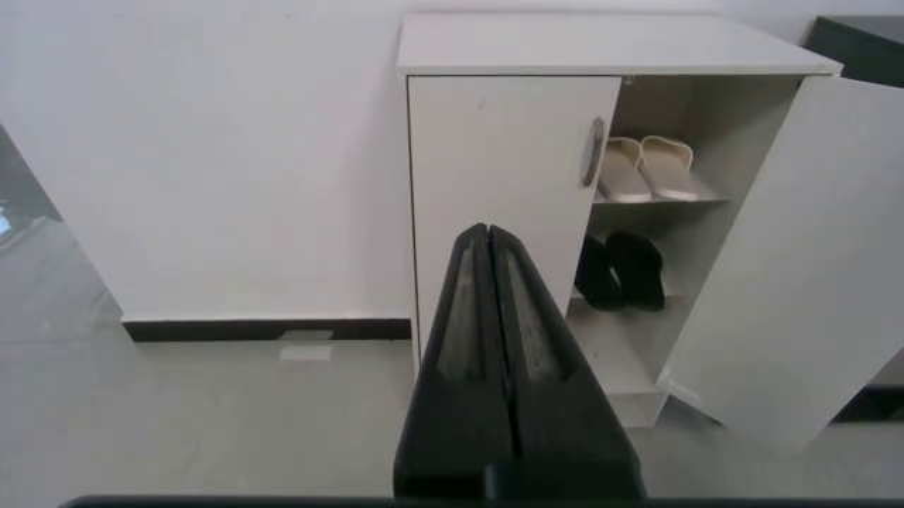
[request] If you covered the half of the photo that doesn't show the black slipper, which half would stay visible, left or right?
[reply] right
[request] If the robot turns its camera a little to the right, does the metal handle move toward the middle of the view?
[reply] yes
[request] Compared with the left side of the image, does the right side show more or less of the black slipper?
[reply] more
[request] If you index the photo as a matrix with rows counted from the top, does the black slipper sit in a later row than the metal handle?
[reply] yes
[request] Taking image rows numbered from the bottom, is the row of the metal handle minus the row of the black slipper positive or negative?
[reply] positive
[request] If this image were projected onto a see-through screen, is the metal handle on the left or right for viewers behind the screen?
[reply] left
